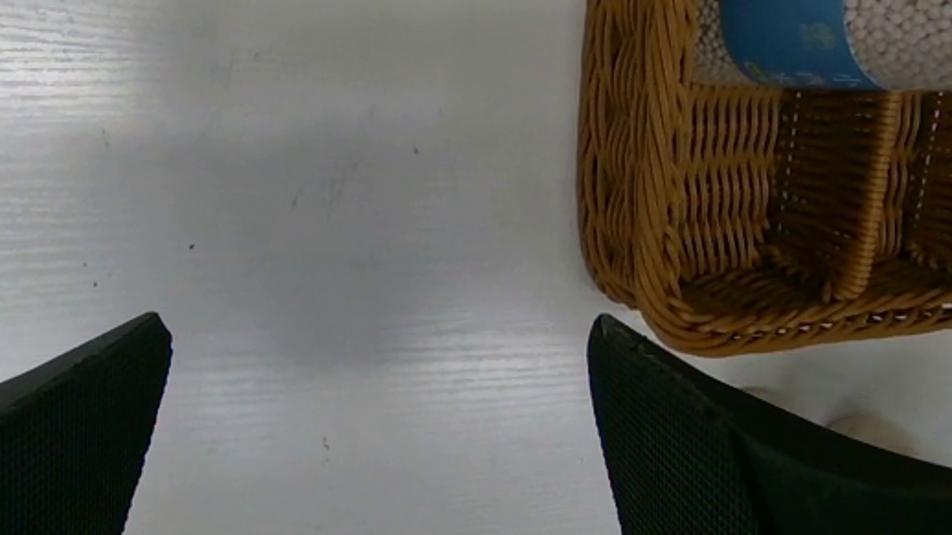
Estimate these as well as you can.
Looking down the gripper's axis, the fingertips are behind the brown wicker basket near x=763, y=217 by 14 cm.
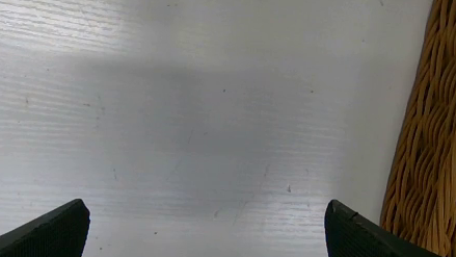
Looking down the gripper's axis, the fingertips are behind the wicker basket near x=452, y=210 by 4 cm.
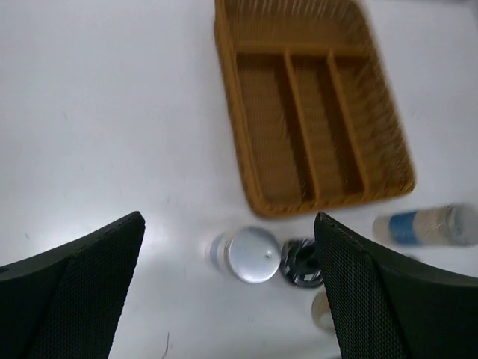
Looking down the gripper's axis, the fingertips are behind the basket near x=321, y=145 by 29 cm.
